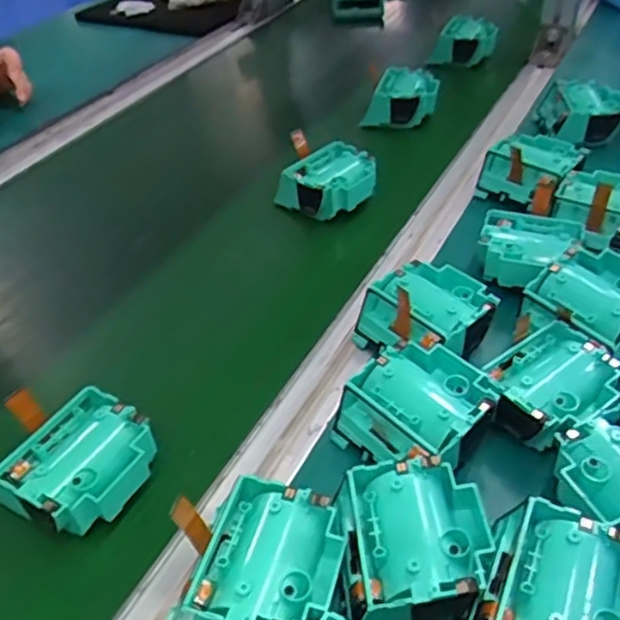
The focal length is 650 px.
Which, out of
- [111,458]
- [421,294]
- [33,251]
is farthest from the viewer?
[33,251]

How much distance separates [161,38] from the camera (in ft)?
3.33

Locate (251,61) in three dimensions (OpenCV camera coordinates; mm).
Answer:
(-92, -392, 1032)

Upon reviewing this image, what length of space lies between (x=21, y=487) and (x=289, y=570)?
153 millimetres

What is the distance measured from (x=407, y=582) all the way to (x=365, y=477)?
0.06 metres

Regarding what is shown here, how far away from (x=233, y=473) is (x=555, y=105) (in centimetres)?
50.5

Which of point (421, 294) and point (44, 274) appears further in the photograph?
point (44, 274)

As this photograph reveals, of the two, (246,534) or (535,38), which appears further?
(535,38)

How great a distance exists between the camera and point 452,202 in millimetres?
600

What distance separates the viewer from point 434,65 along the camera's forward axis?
847mm

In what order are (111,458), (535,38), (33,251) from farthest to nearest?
(33,251), (535,38), (111,458)

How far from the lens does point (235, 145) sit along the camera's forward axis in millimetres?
897

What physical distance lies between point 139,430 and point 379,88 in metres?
0.48

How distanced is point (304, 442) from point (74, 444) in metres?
0.13

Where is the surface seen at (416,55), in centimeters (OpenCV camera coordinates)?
(17.1, -40.8, 103.7)

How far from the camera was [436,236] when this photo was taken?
55.9 centimetres

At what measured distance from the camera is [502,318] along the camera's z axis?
47.9 cm

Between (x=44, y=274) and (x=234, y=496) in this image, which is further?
(x=44, y=274)

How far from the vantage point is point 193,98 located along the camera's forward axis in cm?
89.0

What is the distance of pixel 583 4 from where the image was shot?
0.94m

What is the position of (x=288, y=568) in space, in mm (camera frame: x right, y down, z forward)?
(-10, 122, 311)

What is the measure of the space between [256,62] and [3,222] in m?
0.44

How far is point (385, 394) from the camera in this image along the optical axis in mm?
381
